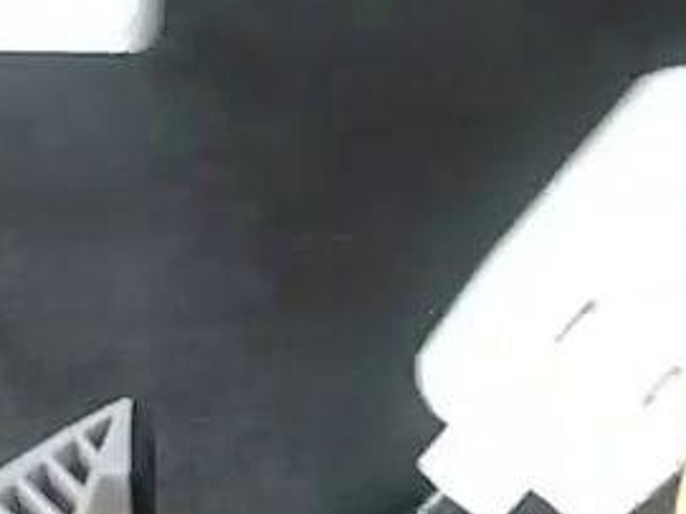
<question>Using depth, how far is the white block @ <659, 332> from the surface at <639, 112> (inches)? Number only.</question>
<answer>1.0</answer>
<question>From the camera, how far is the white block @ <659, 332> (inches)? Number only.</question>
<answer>5.2</answer>
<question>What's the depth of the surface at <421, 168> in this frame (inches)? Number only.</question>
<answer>5.9</answer>
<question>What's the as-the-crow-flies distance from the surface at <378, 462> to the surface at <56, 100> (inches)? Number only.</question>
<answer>2.5</answer>
